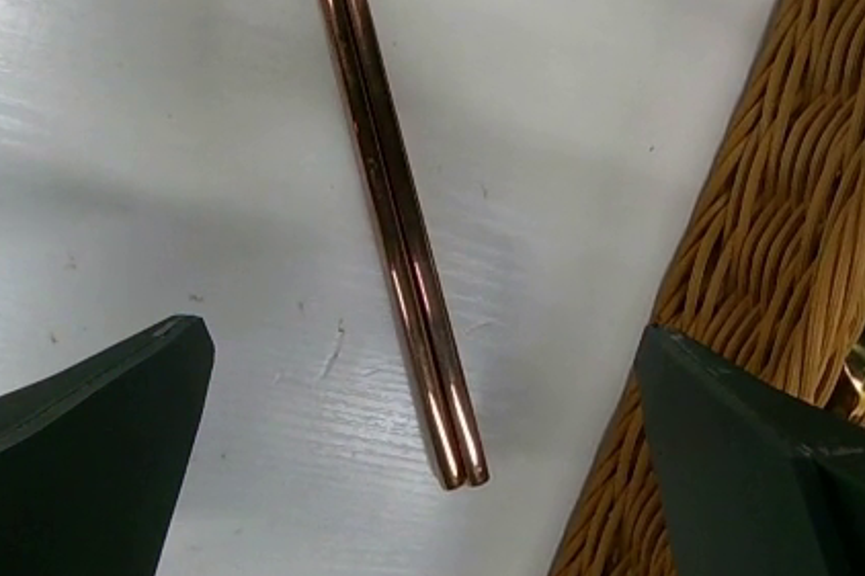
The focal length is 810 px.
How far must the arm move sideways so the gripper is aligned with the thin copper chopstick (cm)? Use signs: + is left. 0.6
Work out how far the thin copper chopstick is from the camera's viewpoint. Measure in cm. 19.3
